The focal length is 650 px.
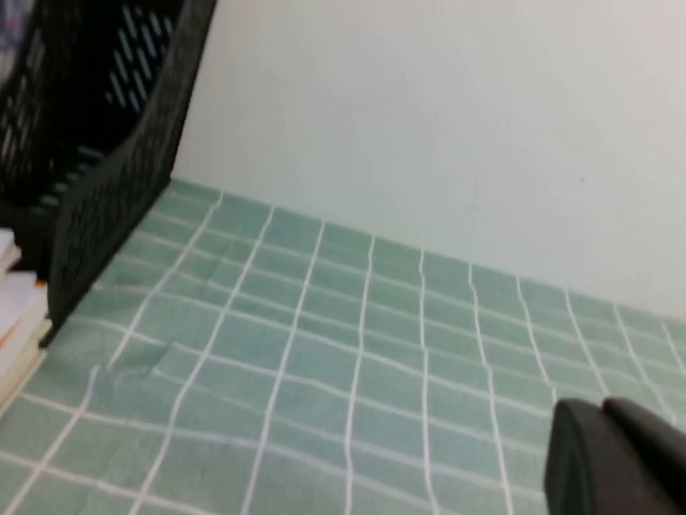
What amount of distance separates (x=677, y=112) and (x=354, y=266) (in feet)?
0.903

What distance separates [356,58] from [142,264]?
0.224 meters

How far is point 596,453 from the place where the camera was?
0.300 ft

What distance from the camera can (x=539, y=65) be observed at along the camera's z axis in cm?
49.1

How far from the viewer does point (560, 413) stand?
110 mm

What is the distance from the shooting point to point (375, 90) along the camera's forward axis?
0.512 m

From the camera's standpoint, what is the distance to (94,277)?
16.04 inches

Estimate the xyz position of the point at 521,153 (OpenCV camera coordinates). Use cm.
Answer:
(15.2, -9.0, 52.8)

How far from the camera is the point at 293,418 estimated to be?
1.200 feet

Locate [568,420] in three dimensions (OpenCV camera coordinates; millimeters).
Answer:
(38, 25, 105)

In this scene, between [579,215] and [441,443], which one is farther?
[579,215]

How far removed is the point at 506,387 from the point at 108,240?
0.282 meters

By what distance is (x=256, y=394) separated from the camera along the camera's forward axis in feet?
1.224

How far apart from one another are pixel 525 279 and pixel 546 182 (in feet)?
0.309

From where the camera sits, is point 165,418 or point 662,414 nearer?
point 165,418

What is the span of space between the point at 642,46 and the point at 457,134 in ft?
0.477

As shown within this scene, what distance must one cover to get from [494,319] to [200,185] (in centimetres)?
27.3

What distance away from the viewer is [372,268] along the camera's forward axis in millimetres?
530

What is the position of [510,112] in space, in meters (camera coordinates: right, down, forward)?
(0.138, -0.120, 0.511)

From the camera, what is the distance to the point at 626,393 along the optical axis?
482 millimetres

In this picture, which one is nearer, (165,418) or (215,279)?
(165,418)
